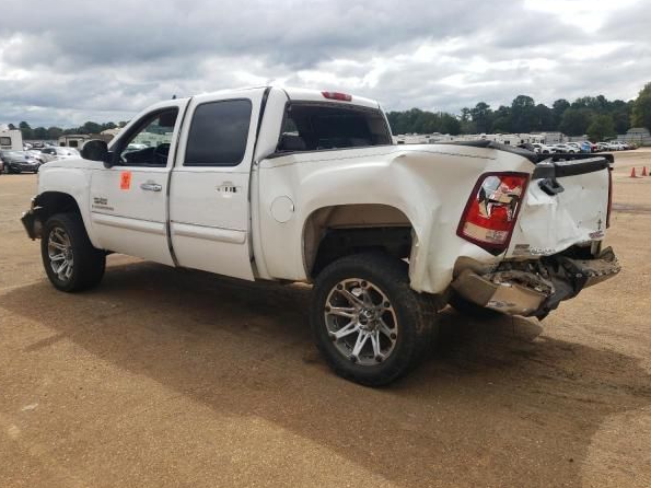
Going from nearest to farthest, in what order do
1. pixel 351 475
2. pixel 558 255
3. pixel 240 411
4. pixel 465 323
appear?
pixel 351 475
pixel 240 411
pixel 558 255
pixel 465 323

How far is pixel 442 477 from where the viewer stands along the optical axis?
275cm

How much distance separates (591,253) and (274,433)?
2.80 meters

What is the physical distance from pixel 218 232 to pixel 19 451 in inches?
79.7

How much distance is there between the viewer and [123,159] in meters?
5.39

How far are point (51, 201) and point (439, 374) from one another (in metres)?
4.71

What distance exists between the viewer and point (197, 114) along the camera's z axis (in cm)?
480

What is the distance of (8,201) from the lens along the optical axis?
1517cm

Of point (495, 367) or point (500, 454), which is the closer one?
point (500, 454)

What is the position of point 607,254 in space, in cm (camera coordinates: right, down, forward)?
(220, 8, 439)

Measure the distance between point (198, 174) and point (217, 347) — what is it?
1.41 metres

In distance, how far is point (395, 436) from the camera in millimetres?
3115

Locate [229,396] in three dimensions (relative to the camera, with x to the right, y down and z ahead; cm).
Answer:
(-62, 98, 358)

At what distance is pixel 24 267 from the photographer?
7208mm

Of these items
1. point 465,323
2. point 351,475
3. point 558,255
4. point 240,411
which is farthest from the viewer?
point 465,323

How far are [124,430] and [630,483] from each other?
2.65 metres

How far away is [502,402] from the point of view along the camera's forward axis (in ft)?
11.6

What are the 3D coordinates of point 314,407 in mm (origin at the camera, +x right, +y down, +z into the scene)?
(-67, 1003, 3439)

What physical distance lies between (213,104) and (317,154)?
132 centimetres

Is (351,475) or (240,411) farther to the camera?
(240,411)

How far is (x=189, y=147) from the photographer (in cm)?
477

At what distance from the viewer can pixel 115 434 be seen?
123 inches
